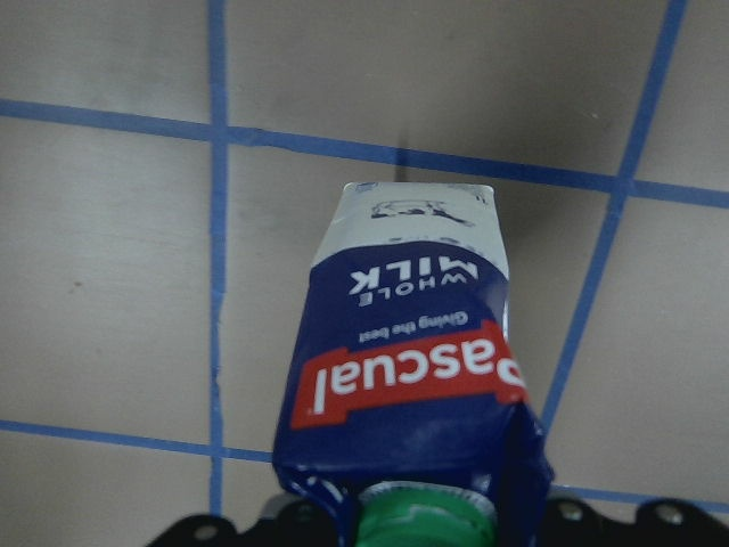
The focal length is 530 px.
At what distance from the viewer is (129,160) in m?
0.313

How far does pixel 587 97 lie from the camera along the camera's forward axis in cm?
29.2

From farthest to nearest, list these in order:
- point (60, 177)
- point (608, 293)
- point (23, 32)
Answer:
point (608, 293)
point (60, 177)
point (23, 32)

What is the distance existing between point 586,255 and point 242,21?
0.242 meters

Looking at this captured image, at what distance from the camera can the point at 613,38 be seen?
0.916 ft

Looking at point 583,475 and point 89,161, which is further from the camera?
point 583,475

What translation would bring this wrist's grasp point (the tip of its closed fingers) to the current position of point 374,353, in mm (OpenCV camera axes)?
(-10, -39, -35)

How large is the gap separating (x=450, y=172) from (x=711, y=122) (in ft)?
0.482

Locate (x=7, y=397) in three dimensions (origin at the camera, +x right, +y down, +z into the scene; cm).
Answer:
(-26.5, 9.1, 38.8)

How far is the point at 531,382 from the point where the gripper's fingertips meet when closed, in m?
0.234

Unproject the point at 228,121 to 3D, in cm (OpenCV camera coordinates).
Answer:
(-7.9, -8.7, 30.3)

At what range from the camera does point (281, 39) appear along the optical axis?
0.284m

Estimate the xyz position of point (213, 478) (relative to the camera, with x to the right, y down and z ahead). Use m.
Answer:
(-0.120, 0.160, 0.414)

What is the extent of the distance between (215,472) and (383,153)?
0.912 feet

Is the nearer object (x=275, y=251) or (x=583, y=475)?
(x=275, y=251)

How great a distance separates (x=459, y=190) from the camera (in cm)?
22.1

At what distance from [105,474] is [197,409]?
10.5 centimetres

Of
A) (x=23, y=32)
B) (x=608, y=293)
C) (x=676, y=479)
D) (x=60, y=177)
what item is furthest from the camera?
(x=676, y=479)

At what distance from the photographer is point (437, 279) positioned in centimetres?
14.5

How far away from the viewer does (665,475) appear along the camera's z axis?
40.0cm

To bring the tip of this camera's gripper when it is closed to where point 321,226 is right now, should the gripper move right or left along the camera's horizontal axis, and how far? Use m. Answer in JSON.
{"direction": "left", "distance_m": 0.040}

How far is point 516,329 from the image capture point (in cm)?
35.3

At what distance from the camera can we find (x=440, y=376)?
0.116 m

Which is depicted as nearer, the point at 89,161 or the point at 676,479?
the point at 89,161

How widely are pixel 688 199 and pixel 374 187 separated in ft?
0.656

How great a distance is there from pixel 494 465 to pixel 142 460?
374 mm

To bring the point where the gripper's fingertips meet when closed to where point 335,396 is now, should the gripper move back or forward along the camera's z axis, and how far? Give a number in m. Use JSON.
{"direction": "back", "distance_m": 0.041}
